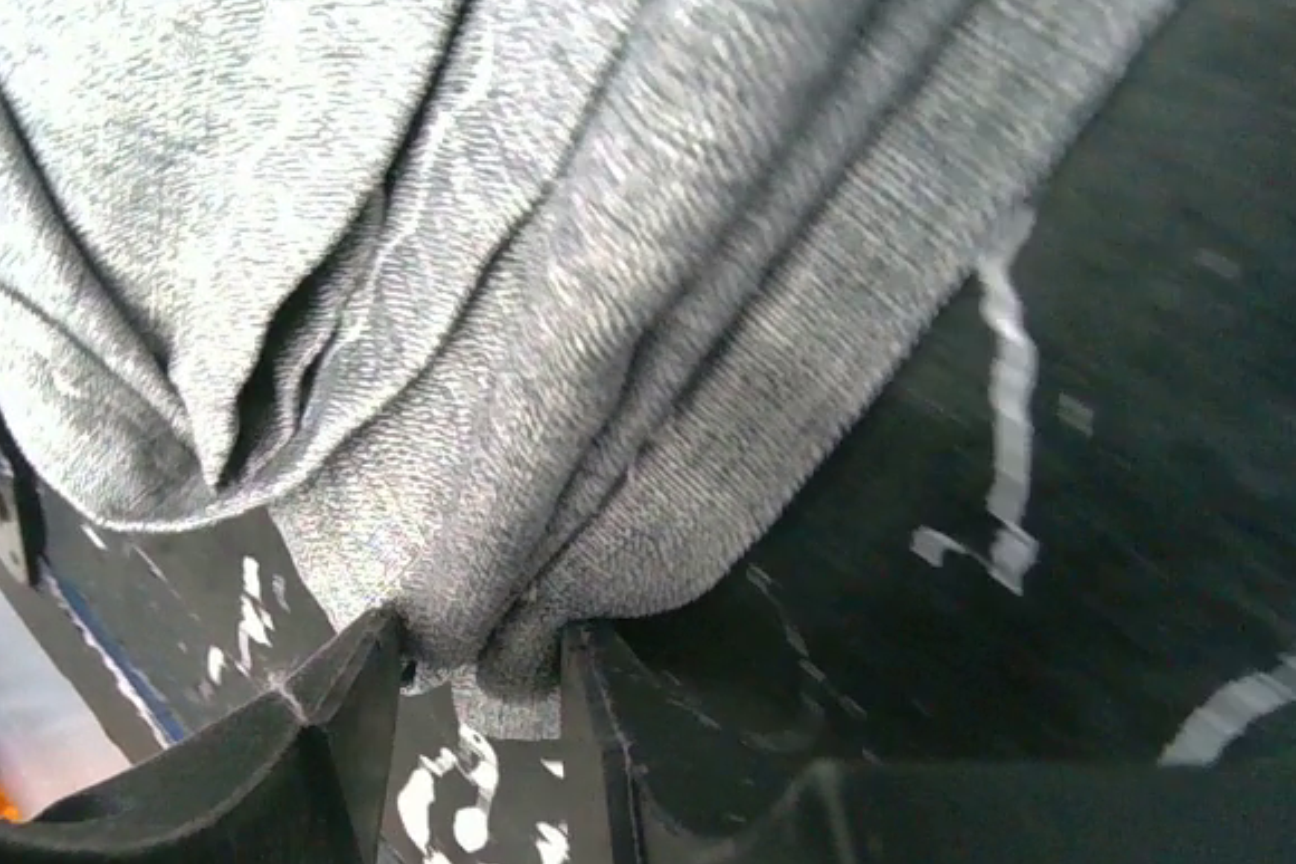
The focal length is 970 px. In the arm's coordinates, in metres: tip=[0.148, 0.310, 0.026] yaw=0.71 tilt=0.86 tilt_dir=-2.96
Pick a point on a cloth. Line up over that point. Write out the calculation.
Cloth: at (472, 260)
Where the gripper would land: (473, 631)
Gap right in the picture ≈ 0.000 m
Gap up in the picture ≈ 0.057 m
Picture right, in the arm's axes = (cos(yaw), sin(yaw)) = (cos(0.71), sin(0.71)) = (0.758, 0.652)
Picture up, in the arm's axes = (-sin(yaw), cos(yaw)) = (-0.652, 0.758)
Move = gap right · picture right + gap up · picture up = 0.000 · (0.758, 0.652) + 0.057 · (-0.652, 0.758) = (-0.037, 0.043) m
Target = tip + move = (0.148, 0.310) + (-0.037, 0.043) = (0.111, 0.353) m
Distance to move = √((-0.037)² + 0.043²) = 0.057 m
Lined up already (within 0.02 m)? 0.057 ≥ 0.02, so no
